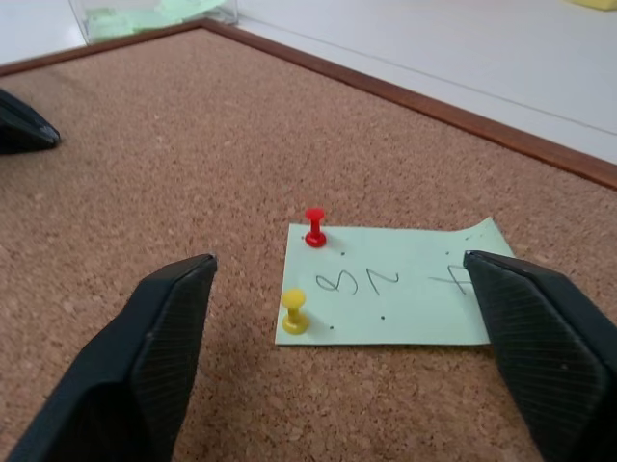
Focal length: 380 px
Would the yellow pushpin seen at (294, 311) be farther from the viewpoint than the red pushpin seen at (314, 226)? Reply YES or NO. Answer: NO.
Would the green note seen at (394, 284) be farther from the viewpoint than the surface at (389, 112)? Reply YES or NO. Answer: NO.
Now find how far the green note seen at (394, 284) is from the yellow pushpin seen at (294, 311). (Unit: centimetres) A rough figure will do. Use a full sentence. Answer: The direct distance between the yellow pushpin seen at (294, 311) and the green note seen at (394, 284) works out to 4 centimetres.
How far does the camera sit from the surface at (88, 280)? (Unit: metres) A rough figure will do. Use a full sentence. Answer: From where the picture was taken, the surface at (88, 280) is about 0.12 metres away.
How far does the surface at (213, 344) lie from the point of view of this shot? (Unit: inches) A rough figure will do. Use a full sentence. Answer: From the viewpoint of this photo, the surface at (213, 344) is 4 inches away.
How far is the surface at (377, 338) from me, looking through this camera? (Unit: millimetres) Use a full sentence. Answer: Relative to the camera, the surface at (377, 338) sits at a depth of 107 millimetres.
